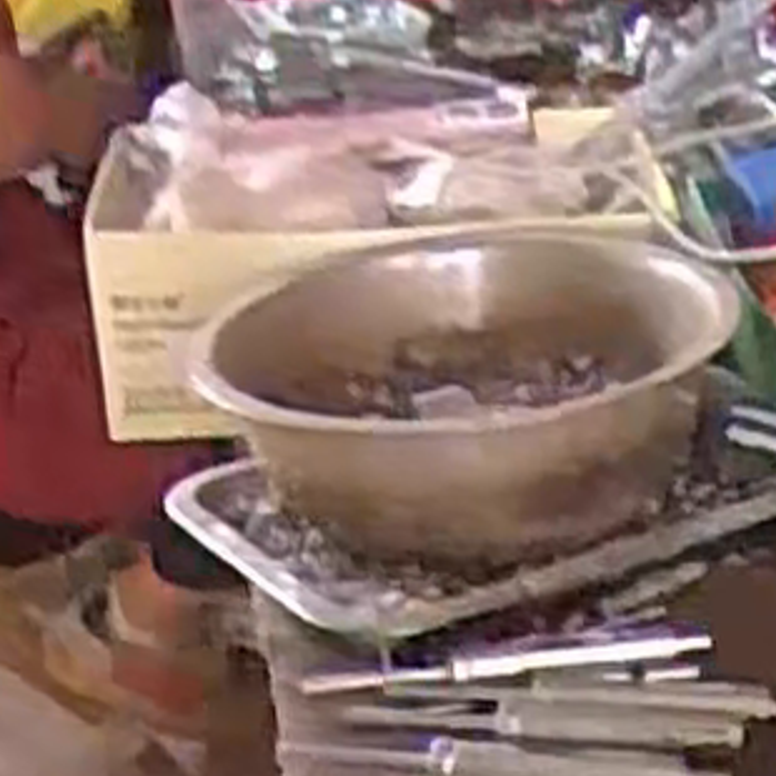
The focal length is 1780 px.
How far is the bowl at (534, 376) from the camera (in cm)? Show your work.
Edges: (196, 345), (727, 345)
Physical size ≈ 23.0 cm
Size in the image = 727 - 196 = 531 px
Depth = focal length * physical size / size in the image = 1780 * 23.0 / 531 = 77.1 cm
